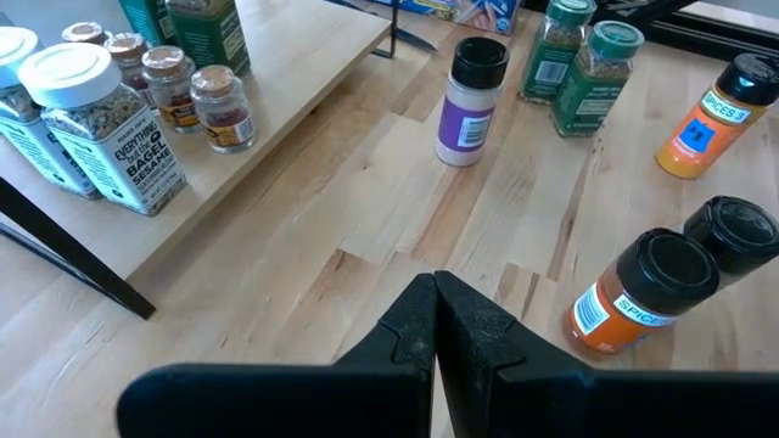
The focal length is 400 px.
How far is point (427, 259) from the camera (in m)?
0.329
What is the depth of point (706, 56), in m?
0.554
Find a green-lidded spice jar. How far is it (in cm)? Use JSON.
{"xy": [601, 67], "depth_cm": 36.5}
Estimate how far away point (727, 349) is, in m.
0.295
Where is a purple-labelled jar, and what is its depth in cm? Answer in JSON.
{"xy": [480, 62], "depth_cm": 31.1}
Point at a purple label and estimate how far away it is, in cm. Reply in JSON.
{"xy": [464, 128], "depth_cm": 35.6}
